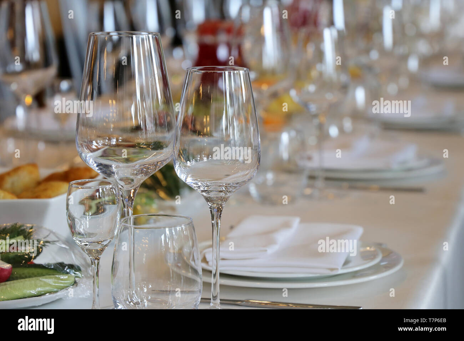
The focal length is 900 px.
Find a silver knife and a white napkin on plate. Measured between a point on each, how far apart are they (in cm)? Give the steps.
Silver knife: at (278, 304), depth ≈ 98.2 cm
White napkin on plate: at (291, 250), depth ≈ 110.6 cm
Difference across the image ≈ 5.2 cm
Depth difference = 110.6 − 98.2 = 12.4 cm
Straight-line distance = √(difference across the image² + depth difference²) = √(5.2² + 12.4²) = 13.4 cm
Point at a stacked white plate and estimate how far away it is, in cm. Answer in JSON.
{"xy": [372, 159], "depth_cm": 169.8}
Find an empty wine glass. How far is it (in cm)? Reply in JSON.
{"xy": [216, 142], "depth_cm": 90.8}
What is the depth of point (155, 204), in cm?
131.3
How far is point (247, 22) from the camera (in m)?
1.535
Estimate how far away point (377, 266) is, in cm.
108.5
